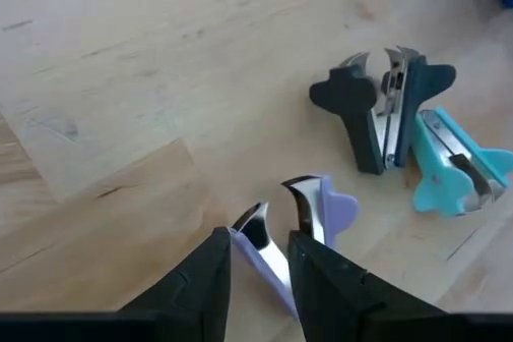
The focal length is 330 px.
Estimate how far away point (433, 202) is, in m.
0.162
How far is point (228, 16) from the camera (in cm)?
14.1
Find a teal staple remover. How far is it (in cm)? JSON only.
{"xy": [465, 169], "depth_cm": 16.2}
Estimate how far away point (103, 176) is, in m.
0.117
